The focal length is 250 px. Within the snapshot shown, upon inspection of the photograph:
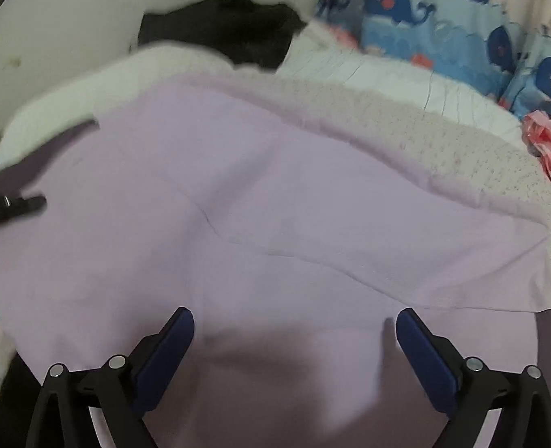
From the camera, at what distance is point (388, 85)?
0.592 meters

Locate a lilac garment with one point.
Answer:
(253,218)

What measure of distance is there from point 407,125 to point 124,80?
0.615 m

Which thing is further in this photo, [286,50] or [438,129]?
[286,50]

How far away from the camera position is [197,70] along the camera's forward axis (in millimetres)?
546

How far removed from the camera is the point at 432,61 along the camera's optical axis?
26.87 inches

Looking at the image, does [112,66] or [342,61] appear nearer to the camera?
[112,66]

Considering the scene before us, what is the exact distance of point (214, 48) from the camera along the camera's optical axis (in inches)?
24.26

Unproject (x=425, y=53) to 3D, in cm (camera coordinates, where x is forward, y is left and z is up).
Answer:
(67.8, -56.7, 68.7)

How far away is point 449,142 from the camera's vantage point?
1.363 ft

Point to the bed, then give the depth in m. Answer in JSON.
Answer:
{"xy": [496, 170], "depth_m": 0.360}

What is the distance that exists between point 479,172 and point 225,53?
74.3cm

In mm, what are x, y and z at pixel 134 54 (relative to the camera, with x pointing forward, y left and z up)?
(495, 401, 479)

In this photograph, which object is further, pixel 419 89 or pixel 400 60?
pixel 400 60

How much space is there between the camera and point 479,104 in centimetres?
53.1

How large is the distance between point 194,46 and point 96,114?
42.7 centimetres

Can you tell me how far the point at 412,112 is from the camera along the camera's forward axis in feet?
1.658

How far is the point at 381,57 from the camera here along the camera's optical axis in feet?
2.477

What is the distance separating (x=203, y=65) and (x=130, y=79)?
22.8 centimetres
